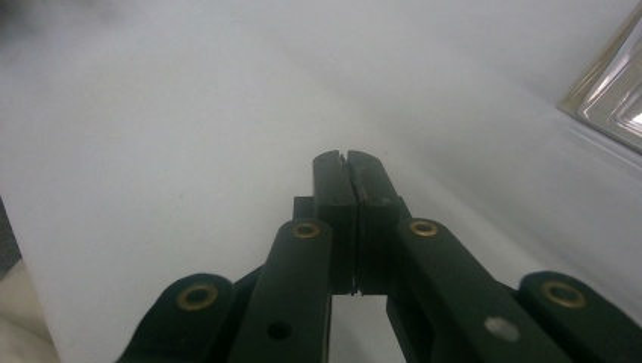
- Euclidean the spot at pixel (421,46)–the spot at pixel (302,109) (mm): 80
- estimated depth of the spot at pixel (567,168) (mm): 142
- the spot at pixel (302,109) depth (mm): 173
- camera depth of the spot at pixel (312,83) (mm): 181
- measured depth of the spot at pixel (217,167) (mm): 160
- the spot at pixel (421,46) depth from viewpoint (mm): 188
